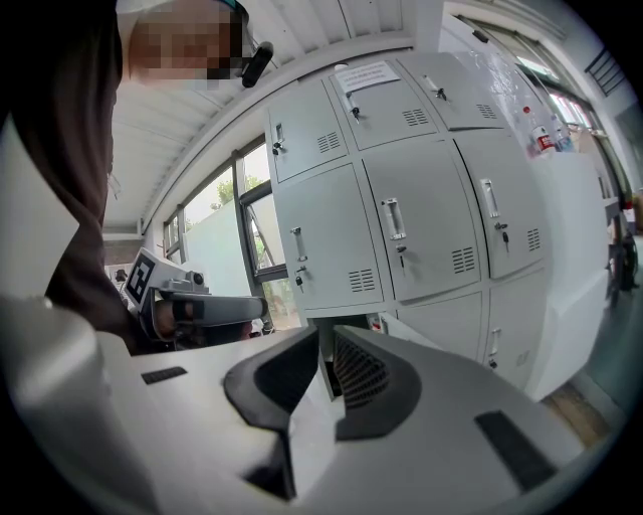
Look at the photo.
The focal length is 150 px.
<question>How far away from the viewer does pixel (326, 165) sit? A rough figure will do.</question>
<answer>Around 439 millimeters.</answer>
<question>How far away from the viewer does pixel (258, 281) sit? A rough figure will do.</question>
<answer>Around 1530 millimeters.</answer>
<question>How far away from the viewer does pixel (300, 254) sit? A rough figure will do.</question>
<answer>Around 483 millimeters.</answer>
